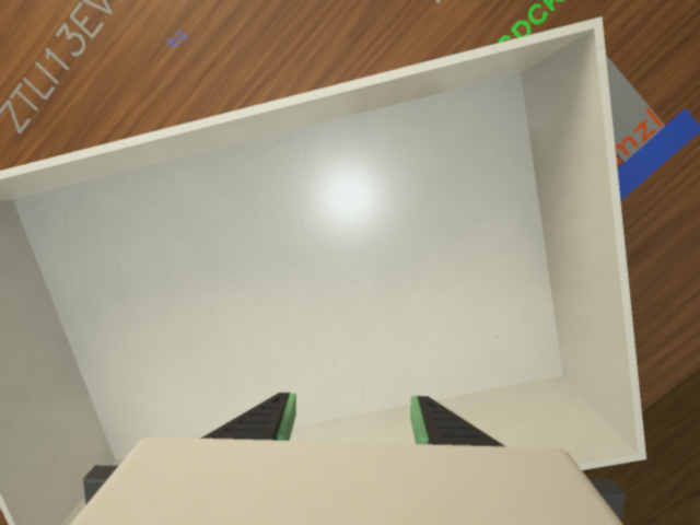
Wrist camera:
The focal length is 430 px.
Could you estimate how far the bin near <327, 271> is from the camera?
approx. 0.248 m

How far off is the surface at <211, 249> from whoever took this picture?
approx. 0.248 m

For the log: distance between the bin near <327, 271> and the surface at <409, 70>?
approx. 0.125 m

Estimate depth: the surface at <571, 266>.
approx. 0.212 m

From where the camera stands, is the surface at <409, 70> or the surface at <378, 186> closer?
the surface at <409, 70>

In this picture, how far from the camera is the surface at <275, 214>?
approx. 0.242 m

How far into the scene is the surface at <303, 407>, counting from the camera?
approx. 0.268 m

